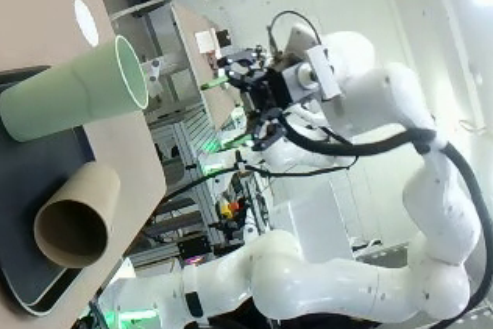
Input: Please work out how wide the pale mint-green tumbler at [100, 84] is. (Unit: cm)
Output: 7.3 cm
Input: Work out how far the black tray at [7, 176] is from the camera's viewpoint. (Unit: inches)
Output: 24.1 in
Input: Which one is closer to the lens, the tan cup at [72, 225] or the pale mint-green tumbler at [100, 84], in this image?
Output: the pale mint-green tumbler
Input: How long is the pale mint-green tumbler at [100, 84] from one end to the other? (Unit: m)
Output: 0.173 m
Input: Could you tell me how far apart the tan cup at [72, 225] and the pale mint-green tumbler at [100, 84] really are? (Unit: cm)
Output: 19.1 cm
